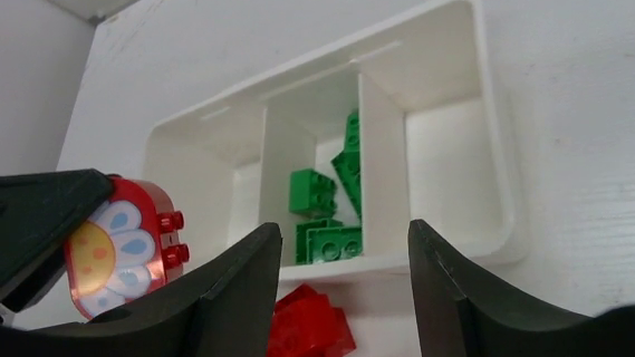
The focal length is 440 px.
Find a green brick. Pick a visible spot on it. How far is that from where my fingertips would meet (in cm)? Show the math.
Where the fingertips would meet: pixel (343, 230), depth: about 14.9 cm
Green brick: pixel (314, 190), depth: about 33.0 cm
Ahead = object depth - fingertip depth = 33.0 - 14.9 = 18.1 cm
Right of the fingertips: about -2.9 cm
Down from the fingertips: about -0.7 cm
Straight-line distance = sqrt(ahead^2 + right^2 + down^2) = sqrt(18.1^2 + (-2.9)^2 + (-0.7)^2) = 18.3 cm
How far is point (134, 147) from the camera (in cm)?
56.7
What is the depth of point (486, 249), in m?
0.188
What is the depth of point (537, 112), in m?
0.288
